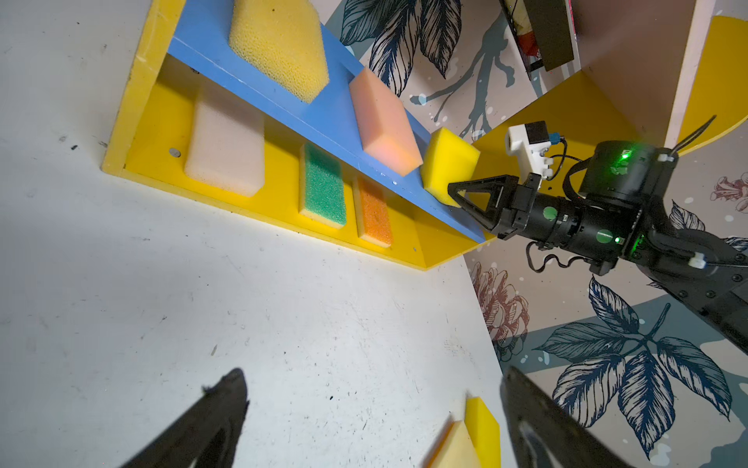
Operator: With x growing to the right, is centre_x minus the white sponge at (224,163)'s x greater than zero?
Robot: yes
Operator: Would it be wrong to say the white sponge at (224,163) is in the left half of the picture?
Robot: no
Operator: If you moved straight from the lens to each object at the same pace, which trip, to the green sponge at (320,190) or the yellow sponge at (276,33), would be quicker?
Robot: the yellow sponge
